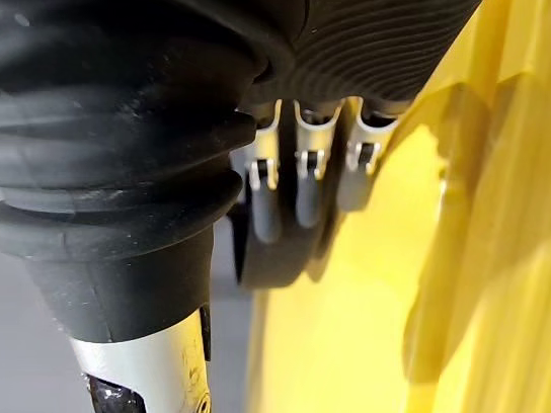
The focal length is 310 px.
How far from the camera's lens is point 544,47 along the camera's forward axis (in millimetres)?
81

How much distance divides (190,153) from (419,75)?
0.063 m

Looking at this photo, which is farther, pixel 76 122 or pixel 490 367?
pixel 490 367

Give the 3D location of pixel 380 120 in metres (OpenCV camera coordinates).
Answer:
(0.038, -0.030, 0.112)

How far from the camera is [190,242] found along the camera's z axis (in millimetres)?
60

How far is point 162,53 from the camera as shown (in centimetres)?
4.2

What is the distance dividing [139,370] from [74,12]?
0.062 metres

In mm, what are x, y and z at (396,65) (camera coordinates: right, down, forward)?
(28, -33, 73)

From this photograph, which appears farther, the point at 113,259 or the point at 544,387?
the point at 544,387

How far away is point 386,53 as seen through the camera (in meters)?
0.069

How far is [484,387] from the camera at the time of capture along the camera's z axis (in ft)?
0.316

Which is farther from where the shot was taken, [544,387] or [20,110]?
[544,387]

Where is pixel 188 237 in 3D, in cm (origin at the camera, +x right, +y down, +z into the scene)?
(-1.6, 0.6, 5.6)

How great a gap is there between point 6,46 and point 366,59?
6.3 centimetres

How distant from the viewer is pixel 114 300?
0.055 meters

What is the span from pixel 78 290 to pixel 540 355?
12.1 cm

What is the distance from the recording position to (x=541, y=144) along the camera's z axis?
0.085 m

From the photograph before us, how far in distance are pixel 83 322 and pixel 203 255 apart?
0.082 feet

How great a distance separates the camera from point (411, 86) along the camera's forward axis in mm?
83

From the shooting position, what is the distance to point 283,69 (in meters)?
0.065
